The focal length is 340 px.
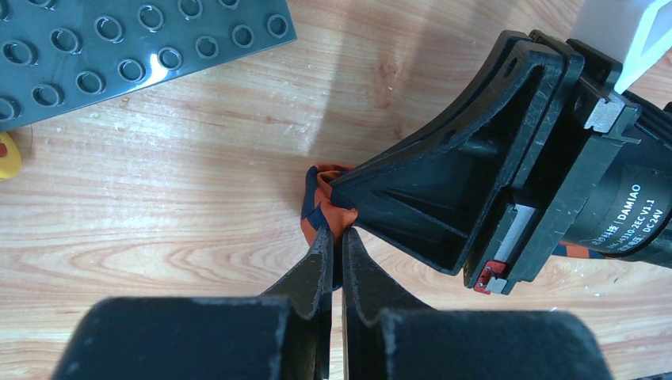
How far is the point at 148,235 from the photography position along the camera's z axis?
6.94 inches

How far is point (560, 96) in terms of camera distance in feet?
0.358

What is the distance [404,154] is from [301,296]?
9.4 cm

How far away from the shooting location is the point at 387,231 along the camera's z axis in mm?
174

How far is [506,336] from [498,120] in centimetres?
11.4

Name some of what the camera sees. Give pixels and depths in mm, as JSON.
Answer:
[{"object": "grey studded plate", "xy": [118, 47], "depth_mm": 137}]

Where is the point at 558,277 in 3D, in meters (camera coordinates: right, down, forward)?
(0.201, 0.078, 0.315)

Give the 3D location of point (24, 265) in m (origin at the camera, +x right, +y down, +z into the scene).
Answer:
(-0.151, 0.035, 0.161)

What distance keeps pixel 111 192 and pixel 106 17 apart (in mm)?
78

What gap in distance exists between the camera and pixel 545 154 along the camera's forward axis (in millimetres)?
127

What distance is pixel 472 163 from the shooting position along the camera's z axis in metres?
0.143

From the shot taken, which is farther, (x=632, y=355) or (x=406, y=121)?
(x=632, y=355)

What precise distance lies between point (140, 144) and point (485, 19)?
7.86 inches

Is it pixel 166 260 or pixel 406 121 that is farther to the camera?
pixel 406 121

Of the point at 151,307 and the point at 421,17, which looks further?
the point at 421,17

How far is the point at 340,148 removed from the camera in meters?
0.196

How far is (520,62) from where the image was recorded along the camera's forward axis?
0.111 m

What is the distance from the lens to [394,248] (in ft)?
0.777
